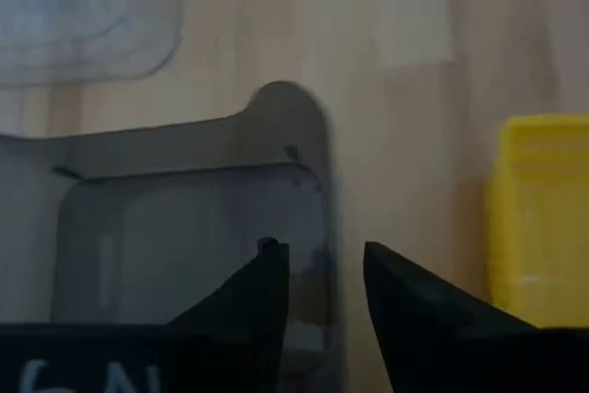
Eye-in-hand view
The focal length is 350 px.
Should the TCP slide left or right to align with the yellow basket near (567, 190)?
Right
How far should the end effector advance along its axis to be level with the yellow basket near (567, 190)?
About 0.075 m
